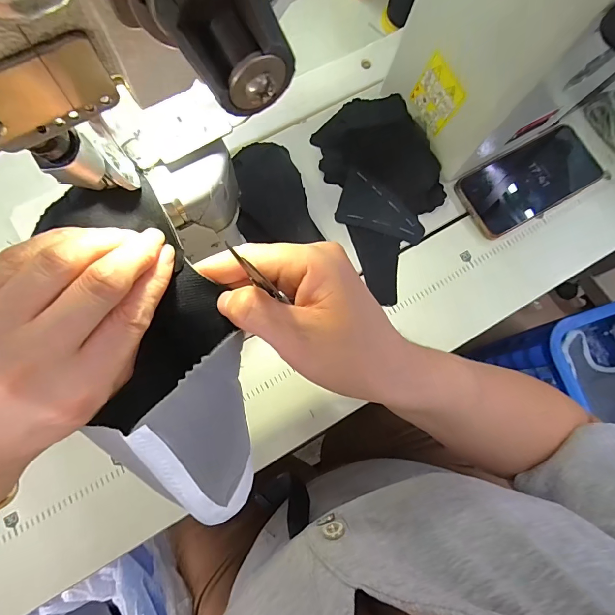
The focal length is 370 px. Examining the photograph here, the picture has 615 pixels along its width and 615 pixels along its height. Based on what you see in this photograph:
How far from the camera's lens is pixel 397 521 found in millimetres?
215

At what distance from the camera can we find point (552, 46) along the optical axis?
24.2cm

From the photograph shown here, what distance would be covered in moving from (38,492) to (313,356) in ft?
1.070

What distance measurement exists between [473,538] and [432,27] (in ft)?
1.227

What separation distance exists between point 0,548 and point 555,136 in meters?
0.760

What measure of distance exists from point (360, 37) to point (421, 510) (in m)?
0.517

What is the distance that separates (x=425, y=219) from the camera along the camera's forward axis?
1.320 ft

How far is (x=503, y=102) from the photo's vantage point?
0.290m

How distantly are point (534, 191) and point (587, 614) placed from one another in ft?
1.750

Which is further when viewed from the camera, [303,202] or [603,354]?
[603,354]

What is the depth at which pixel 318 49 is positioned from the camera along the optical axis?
1.518 ft

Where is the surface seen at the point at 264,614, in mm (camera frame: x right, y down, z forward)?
(-23, 161, 194)

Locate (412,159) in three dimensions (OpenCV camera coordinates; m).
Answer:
(0.110, -0.155, 0.389)

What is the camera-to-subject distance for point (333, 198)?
39.7 centimetres

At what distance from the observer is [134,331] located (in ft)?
0.565

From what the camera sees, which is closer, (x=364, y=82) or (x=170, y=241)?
(x=170, y=241)

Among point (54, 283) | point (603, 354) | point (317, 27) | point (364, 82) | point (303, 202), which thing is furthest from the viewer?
point (603, 354)

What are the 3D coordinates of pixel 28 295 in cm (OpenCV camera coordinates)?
(-11.1, -0.5, 14.8)

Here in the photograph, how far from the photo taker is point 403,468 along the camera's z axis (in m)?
0.417

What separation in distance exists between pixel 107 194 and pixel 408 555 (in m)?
0.245

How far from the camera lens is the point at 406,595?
0.161m

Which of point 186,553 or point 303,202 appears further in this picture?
point 186,553

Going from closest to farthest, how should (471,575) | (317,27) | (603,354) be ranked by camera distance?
(471,575)
(317,27)
(603,354)
